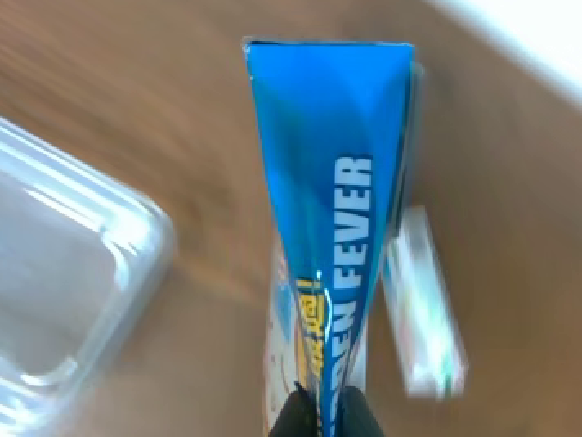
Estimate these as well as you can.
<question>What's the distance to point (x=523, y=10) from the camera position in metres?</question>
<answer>0.480</answer>
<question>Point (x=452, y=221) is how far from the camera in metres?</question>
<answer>0.447</answer>
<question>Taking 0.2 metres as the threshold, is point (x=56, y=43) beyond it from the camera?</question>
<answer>yes</answer>
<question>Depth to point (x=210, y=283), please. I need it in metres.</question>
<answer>0.384</answer>
